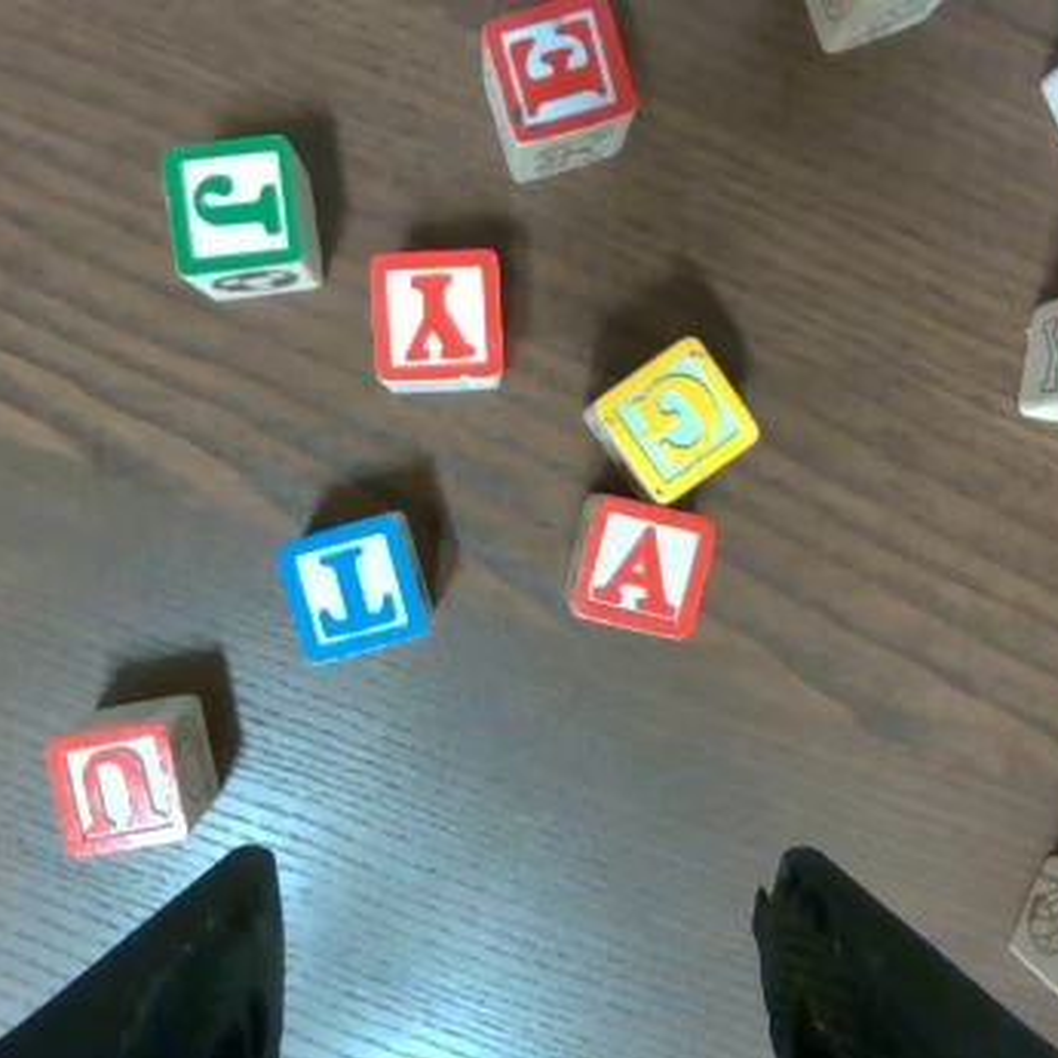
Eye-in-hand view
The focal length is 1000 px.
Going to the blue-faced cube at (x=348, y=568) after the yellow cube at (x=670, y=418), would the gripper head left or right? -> Left
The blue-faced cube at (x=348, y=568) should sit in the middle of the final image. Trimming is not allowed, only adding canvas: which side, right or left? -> Left
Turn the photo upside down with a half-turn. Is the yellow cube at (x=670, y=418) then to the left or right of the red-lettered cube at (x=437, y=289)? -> Left
